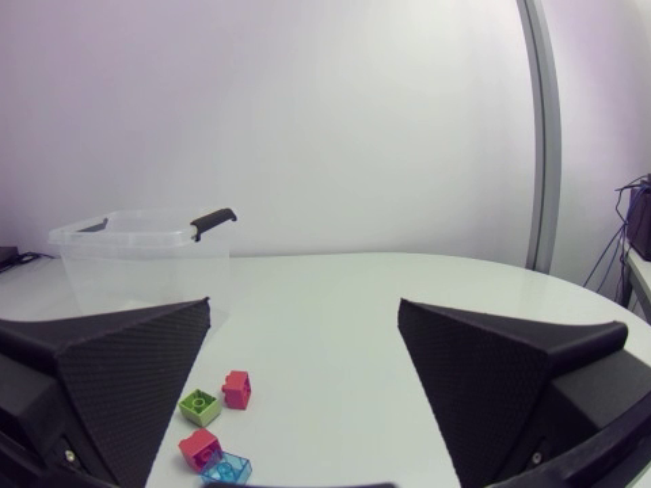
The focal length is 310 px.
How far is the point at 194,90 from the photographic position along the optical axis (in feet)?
2.221

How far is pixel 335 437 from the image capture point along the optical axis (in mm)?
254

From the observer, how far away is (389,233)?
81.9 cm

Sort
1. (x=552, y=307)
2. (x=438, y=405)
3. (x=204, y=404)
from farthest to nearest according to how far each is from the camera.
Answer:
1. (x=552, y=307)
2. (x=204, y=404)
3. (x=438, y=405)

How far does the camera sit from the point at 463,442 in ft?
0.204

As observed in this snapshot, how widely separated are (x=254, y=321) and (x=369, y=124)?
54.9 centimetres

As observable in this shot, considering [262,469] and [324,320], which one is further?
[324,320]

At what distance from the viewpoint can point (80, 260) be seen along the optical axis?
33.7 centimetres

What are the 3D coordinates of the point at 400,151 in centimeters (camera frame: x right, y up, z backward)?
(19.7, 23.8, -75.7)

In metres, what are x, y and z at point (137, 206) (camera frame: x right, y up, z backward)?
(-0.531, 0.101, -0.755)

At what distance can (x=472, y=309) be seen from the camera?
47.6 centimetres

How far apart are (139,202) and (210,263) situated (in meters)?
0.517

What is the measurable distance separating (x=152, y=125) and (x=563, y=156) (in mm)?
1253

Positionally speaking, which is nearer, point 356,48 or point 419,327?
point 419,327

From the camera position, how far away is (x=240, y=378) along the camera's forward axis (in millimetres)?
295

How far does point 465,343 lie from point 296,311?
0.459 m

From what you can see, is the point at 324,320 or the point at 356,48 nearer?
the point at 324,320

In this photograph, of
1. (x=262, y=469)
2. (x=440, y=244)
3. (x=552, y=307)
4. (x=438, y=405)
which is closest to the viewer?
(x=438, y=405)

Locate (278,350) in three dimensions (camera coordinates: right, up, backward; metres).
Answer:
(-0.062, -0.145, -0.399)

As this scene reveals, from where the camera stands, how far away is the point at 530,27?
1.490ft

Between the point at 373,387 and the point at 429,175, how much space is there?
61.3 cm

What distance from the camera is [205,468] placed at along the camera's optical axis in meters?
0.186

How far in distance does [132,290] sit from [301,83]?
2.018ft
